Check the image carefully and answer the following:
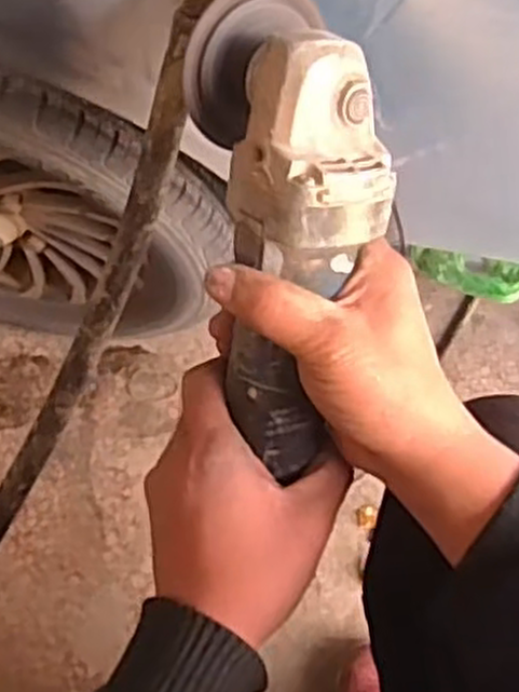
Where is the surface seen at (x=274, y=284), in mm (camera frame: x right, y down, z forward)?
(7, -29, 394)

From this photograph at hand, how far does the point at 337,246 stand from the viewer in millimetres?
391

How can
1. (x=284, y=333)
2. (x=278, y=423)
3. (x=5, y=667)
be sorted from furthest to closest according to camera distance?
(x=5, y=667), (x=278, y=423), (x=284, y=333)

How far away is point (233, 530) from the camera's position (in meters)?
0.431

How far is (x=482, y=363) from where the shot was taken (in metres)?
0.972

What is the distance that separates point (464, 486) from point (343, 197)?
14.4 centimetres

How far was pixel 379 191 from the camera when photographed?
0.389 meters

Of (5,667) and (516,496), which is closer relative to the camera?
(516,496)

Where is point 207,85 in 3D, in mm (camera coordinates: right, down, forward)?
(-26, -129, 408)

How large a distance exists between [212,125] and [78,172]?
0.843 feet

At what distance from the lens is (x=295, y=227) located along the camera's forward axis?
1.243 feet

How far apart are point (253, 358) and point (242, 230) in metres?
0.067

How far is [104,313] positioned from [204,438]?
0.138 metres

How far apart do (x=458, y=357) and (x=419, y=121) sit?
1.612 ft

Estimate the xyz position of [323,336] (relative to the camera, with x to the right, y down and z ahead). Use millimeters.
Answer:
(29, -5, 388)

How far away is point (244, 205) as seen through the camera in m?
0.399

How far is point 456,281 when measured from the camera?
0.695 metres

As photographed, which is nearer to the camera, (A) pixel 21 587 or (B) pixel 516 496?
(B) pixel 516 496

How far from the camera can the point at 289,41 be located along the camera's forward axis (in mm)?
372

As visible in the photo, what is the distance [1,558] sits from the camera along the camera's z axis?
928mm

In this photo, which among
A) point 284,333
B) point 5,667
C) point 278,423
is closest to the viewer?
point 284,333

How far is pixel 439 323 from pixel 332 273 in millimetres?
617
